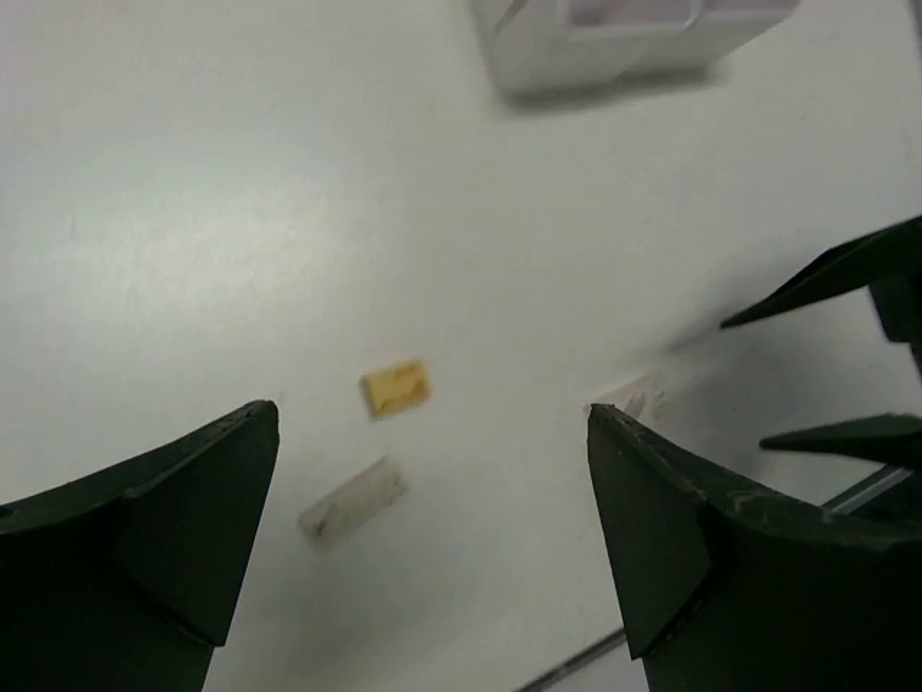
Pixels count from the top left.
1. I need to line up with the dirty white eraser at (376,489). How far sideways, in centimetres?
Roughly 3.3 centimetres left for the dirty white eraser at (376,489).
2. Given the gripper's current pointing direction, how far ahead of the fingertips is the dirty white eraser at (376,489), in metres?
0.048 metres from the fingertips.
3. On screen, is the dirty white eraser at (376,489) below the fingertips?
Yes.
